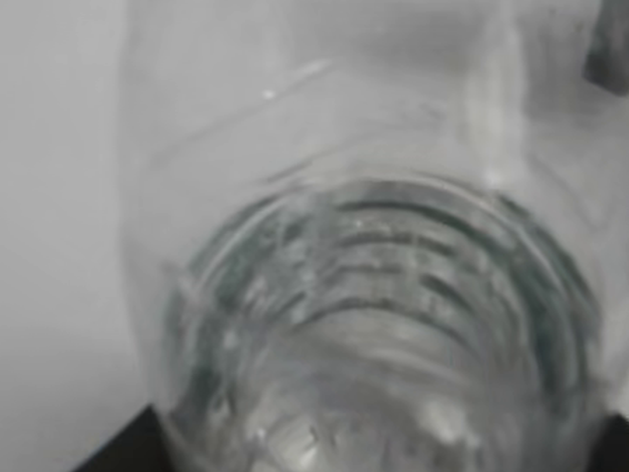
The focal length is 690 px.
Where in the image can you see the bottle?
[399,226]

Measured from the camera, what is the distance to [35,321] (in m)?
0.188

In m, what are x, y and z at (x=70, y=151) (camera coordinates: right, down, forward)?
(-0.084, -0.029, 0.243)

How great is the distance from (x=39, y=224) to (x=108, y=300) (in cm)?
4.1

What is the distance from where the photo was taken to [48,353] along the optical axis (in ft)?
0.591

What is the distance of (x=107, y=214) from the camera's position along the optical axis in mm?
219

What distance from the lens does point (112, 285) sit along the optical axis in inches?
7.80

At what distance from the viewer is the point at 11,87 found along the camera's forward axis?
275 millimetres

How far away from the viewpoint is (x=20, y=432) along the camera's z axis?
0.164m

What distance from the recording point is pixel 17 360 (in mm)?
179

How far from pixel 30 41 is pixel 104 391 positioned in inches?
7.60

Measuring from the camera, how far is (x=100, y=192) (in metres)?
0.227

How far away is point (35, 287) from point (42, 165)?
0.058 m

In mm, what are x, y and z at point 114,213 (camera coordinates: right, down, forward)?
(-62, -7, 220)
